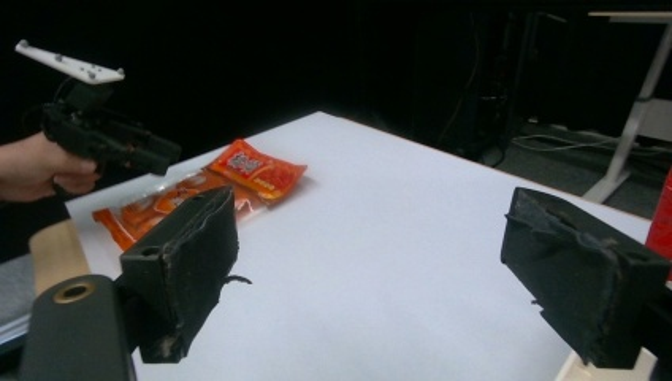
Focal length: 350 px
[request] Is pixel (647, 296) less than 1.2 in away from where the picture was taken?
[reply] No.
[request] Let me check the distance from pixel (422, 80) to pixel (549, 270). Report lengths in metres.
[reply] 1.551 m.
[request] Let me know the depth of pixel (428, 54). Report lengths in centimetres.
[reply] 143.8 cm.
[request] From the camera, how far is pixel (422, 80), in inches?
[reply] 59.4 in.
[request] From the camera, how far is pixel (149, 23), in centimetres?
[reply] 101.9 cm.
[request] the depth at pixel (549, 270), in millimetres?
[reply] 78 mm.
